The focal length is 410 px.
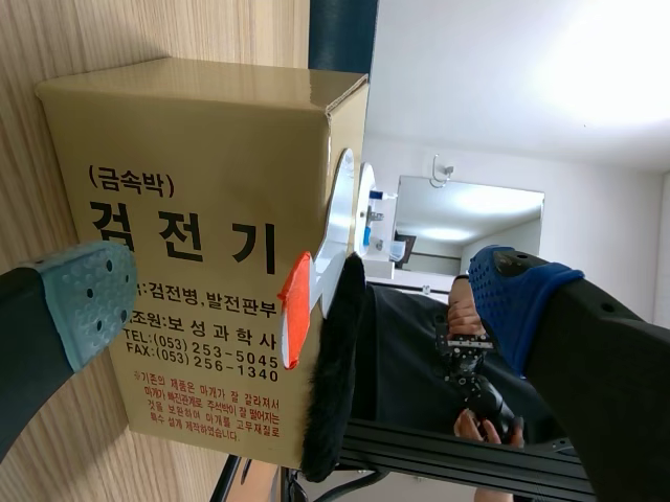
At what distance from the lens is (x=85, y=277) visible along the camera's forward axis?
0.10m

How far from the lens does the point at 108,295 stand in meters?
0.10

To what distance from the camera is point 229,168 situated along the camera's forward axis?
137 millimetres

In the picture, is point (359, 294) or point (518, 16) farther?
point (518, 16)

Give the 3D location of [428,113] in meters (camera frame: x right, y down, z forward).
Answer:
(0.523, -0.809, 2.440)

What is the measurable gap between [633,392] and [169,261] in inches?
5.93

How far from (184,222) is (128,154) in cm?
3.0

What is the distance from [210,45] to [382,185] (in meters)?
2.75

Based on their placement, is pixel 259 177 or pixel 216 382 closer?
pixel 259 177

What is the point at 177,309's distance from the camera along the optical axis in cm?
17.2

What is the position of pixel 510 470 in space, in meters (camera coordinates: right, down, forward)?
(0.325, 0.426, 0.778)

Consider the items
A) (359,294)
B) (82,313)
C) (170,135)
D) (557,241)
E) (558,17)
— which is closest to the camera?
(82,313)

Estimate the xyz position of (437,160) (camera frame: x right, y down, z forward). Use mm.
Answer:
(677, -624, 2890)

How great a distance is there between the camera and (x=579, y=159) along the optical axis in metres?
2.70

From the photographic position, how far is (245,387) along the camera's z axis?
0.610 ft

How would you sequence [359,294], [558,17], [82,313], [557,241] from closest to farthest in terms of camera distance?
[82,313], [359,294], [558,17], [557,241]

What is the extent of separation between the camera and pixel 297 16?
0.44m

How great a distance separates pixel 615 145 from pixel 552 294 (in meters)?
2.92

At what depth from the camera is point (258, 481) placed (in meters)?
0.56

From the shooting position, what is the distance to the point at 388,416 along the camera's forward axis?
2.989 ft

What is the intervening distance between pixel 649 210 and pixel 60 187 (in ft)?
10.92

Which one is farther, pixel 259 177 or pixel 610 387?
pixel 259 177

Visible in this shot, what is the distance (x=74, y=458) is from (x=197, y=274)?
0.11 m
